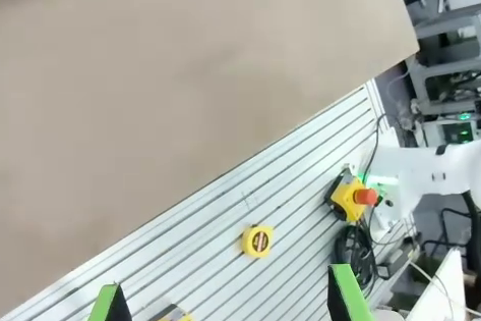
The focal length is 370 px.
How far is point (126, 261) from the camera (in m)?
0.569
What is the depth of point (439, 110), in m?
2.394
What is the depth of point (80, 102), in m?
0.393
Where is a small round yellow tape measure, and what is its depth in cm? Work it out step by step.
Location: (257, 236)
Endpoints: (255, 257), (258, 226)
Span in the image = √((258 - 255)² + (257 - 226)²) = 31 px
Actual span ≈ 5.7 cm
Distance = focal length · actual span / span in the image = 370 · 5.7 / 31 = 68.0 cm
